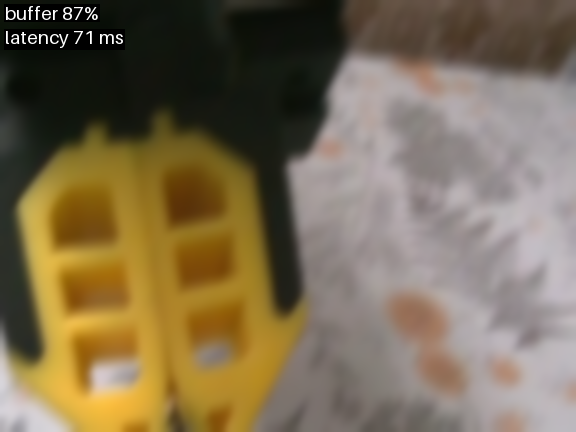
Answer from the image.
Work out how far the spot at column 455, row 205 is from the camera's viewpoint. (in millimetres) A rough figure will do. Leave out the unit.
504
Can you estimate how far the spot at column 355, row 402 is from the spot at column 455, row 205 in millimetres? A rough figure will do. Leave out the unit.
217
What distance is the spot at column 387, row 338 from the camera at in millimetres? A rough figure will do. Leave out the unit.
376
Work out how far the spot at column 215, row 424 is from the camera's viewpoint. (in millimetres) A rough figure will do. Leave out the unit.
113
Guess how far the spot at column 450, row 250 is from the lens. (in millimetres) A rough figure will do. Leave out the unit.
457
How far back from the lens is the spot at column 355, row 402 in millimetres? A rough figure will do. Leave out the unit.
335
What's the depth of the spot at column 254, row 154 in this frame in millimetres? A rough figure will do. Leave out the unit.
114
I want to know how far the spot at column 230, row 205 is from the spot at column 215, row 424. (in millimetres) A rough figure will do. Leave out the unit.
38
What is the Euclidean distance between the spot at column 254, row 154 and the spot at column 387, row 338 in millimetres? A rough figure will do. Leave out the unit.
281
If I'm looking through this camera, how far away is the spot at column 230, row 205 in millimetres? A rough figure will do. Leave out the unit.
112
